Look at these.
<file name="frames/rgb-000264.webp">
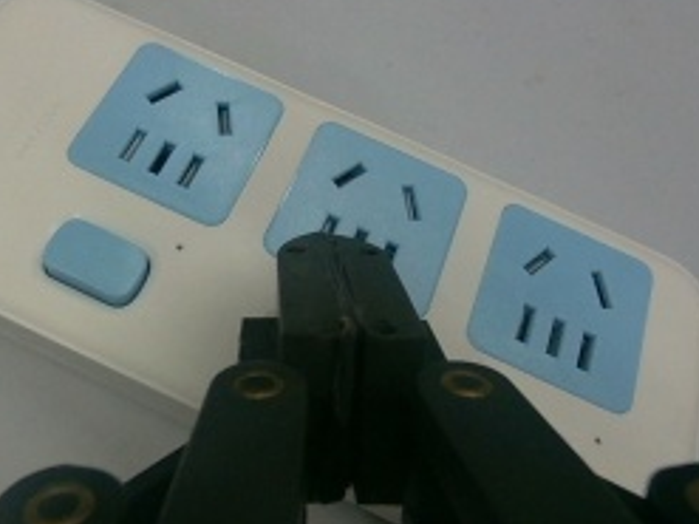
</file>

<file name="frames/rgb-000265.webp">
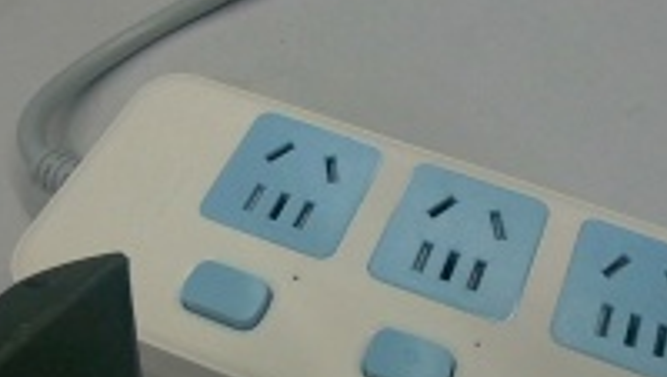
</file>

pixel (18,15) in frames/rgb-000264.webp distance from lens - 123 mm
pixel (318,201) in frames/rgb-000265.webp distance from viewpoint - 171 mm
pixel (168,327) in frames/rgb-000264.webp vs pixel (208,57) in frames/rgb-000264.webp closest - Pixel (168,327) in frames/rgb-000264.webp
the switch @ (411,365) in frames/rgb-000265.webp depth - 145 mm
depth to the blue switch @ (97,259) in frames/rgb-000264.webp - 105 mm
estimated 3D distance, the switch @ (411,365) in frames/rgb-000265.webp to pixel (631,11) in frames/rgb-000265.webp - 167 mm
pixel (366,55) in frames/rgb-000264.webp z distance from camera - 179 mm
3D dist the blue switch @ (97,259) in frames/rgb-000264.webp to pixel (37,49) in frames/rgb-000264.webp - 51 mm
